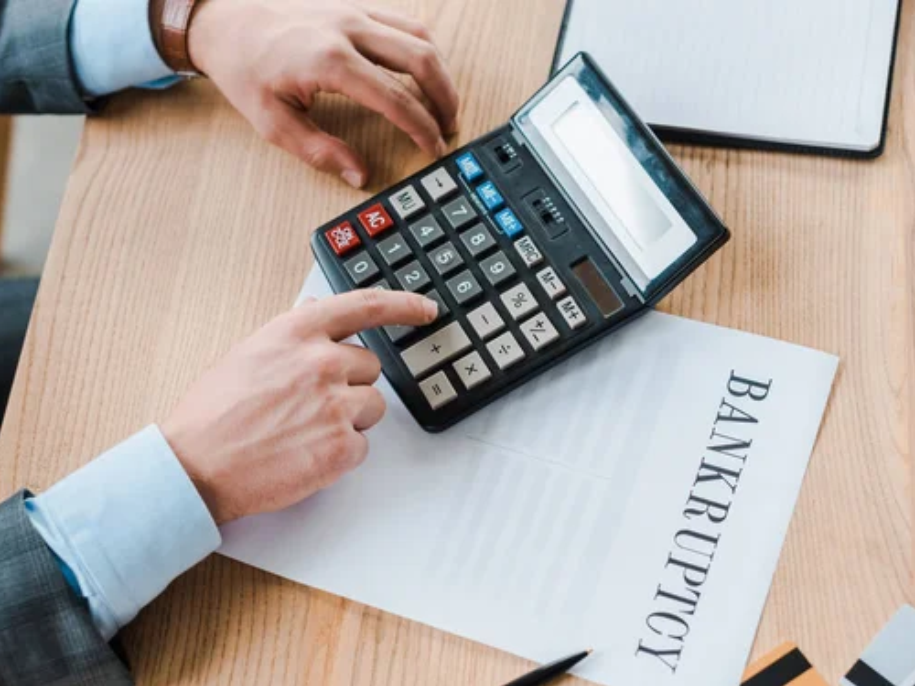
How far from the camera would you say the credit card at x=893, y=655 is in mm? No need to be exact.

698 millimeters.

